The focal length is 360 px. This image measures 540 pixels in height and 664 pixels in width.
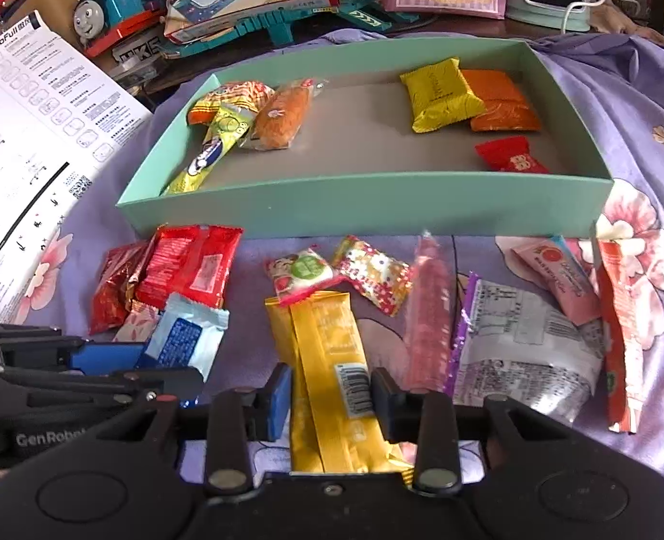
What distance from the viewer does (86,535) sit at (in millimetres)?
32

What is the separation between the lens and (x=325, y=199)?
9.16 inches

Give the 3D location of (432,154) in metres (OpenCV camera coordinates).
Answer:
(0.086, -0.100, 0.288)

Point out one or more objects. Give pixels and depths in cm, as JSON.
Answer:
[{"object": "yellow pillow pack", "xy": [441, 95], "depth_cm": 29.5}, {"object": "yellow stick packs", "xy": [328, 355], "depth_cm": 14.4}]

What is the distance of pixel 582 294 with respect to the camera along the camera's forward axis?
174 mm

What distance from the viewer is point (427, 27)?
469mm

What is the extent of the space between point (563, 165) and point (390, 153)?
6.08 inches

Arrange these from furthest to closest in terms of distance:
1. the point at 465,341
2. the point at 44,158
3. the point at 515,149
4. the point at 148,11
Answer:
the point at 148,11
the point at 44,158
the point at 515,149
the point at 465,341

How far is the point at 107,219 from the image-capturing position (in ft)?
1.193

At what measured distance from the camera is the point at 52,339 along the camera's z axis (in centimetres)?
15.1

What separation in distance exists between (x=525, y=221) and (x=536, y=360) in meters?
0.105

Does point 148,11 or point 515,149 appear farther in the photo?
point 148,11

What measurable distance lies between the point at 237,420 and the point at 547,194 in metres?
0.213

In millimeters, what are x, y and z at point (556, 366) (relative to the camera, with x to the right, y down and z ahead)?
(109, 45, 143)

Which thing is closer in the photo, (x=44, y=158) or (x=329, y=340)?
(x=329, y=340)

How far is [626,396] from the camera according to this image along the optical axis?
11.5 centimetres

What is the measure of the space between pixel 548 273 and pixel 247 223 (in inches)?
8.40

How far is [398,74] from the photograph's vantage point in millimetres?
369
